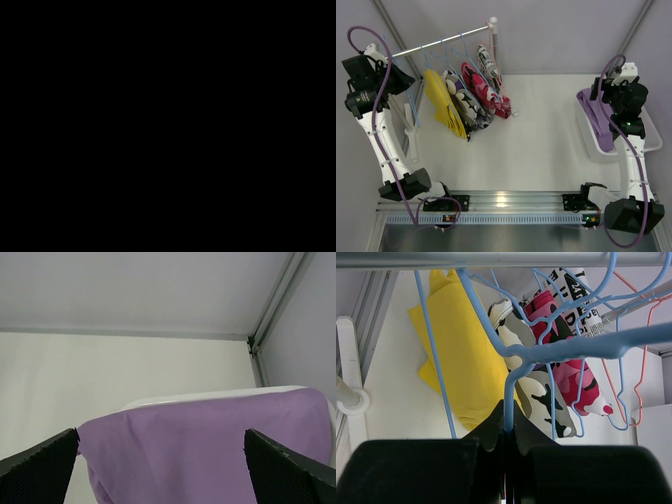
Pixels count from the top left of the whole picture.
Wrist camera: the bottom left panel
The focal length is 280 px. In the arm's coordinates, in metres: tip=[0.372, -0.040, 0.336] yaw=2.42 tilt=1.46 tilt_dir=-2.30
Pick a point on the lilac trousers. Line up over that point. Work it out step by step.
Lilac trousers: at (222, 471)
Where the gripper would land: (153, 487)
Error right in the image: about 0.070 m
Error up in the image: about 0.026 m
Image right, in the arm's axes = (cos(yaw), sin(yaw)) = (cos(2.42), sin(2.42)) = (-0.751, 0.661)
Image up, in the arm's axes = (-sin(yaw), cos(yaw)) = (-0.661, -0.751)
Move = error right * image right + error up * image up = 0.070 * (-0.751, 0.661) + 0.026 * (-0.661, -0.751) = (-0.070, 0.027) m
Goal = tip + move = (0.372, -0.040) + (-0.070, 0.027) = (0.302, -0.013) m
Length of the move = sqrt((-0.070)^2 + 0.027^2) = 0.075 m
Lined up before moving (within 0.02 m)? 0.075 >= 0.02, so no
